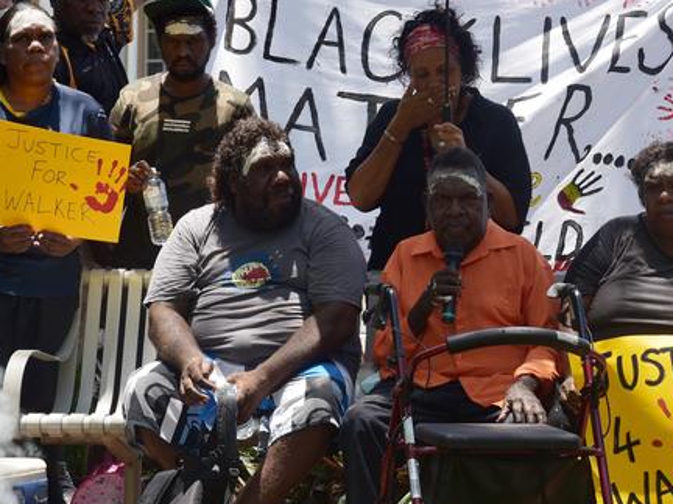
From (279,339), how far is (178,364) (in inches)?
15.5

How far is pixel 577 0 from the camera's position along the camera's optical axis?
859 centimetres

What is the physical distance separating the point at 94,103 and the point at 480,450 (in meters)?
2.51

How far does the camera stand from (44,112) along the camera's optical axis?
7212 mm

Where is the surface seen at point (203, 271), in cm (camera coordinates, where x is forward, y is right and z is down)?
(692, -50, 7)

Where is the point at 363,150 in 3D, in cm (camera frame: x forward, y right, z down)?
(712, 11, -39)

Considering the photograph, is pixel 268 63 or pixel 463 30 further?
pixel 268 63

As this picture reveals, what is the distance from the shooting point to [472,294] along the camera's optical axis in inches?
249

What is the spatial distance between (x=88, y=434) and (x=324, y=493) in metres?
1.16

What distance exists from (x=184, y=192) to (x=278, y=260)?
0.82 meters

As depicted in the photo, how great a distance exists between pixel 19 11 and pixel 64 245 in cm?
93

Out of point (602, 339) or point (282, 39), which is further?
point (282, 39)

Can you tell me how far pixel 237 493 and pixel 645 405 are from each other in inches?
60.0

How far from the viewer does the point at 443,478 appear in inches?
224

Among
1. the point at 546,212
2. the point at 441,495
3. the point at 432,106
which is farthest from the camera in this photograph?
the point at 546,212

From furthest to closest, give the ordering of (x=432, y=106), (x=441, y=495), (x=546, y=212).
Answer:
1. (x=546, y=212)
2. (x=432, y=106)
3. (x=441, y=495)

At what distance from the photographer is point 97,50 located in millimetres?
7961

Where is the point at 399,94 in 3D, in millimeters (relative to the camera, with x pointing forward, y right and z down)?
(8632, 296, -742)

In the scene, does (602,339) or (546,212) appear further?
(546,212)

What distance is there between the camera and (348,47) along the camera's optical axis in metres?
8.63

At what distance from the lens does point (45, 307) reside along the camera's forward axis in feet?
23.6

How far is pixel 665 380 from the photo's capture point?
6.28 meters

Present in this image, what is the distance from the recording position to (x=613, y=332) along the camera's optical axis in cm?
657
